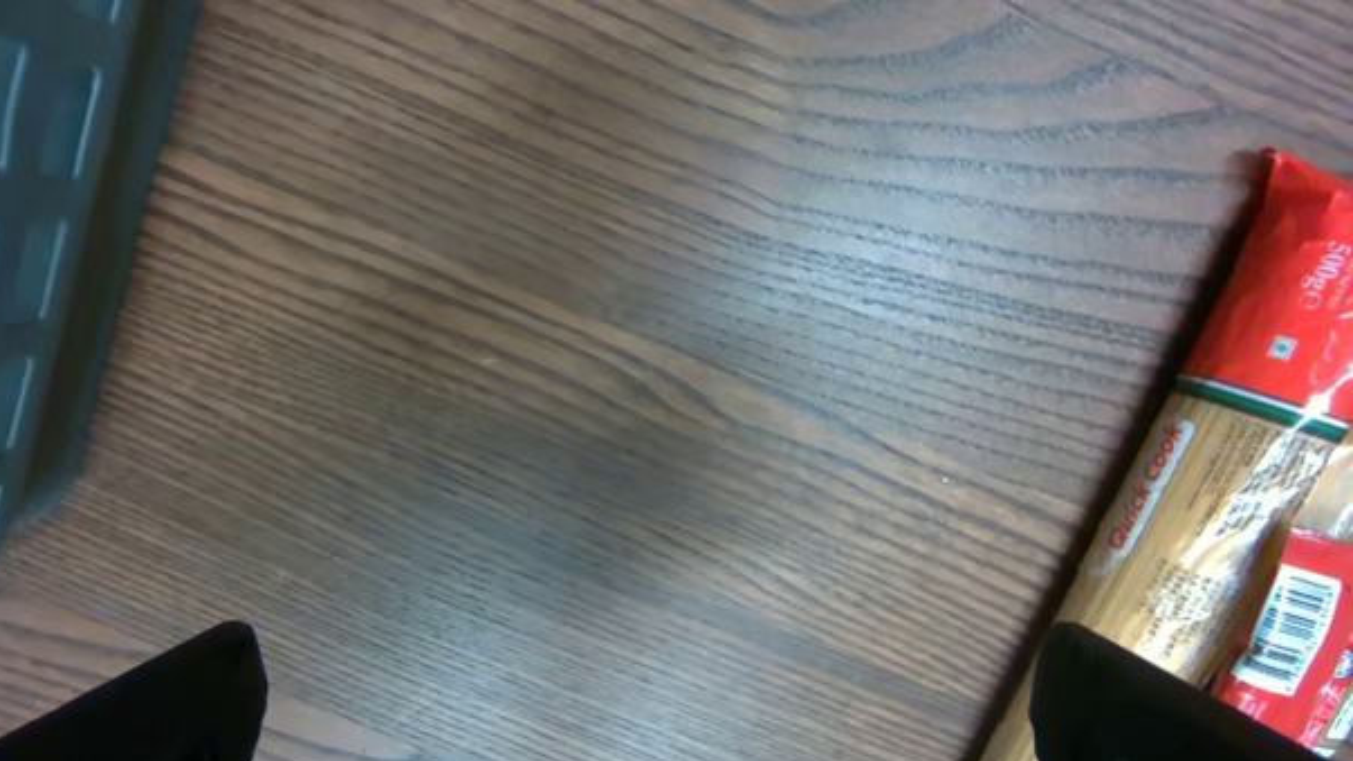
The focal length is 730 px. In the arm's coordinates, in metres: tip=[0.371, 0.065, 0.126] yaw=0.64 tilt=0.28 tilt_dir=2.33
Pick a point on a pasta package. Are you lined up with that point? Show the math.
Pasta package: pixel (1250, 427)
Spot straight below the gripper: (650, 440)
Gap right in the picture ≈ 0.162 m
Gap up in the picture ≈ 0.013 m
Picture right, in the arm's axes = (cos(yaw), sin(yaw)) = (cos(0.64), sin(0.64)) = (0.802, 0.597)
Picture up, in the arm's axes = (-sin(yaw), cos(yaw)) = (-0.597, 0.802)
Move = gap right × picture right + gap up × picture up = 0.162 × (0.802, 0.597) + 0.013 × (-0.597, 0.802) = (0.122, 0.107) m
Goal = tip + move = (0.371, 0.065) + (0.122, 0.107) = (0.493, 0.172) m
Distance to move = √(0.122² + 0.107²) = 0.162 m
Lined up (within 0.02 m)? 0.162 ≥ 0.02, so no
